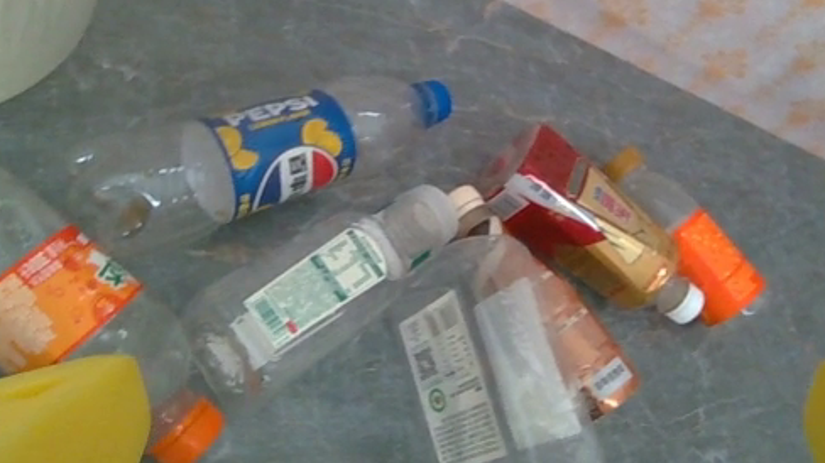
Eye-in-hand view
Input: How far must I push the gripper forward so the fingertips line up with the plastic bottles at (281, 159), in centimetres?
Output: 23.8cm more.
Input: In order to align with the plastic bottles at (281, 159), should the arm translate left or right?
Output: Easy: left.
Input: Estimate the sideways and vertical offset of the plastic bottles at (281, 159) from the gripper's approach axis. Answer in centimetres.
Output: Move 10.2cm left and 8.7cm down.
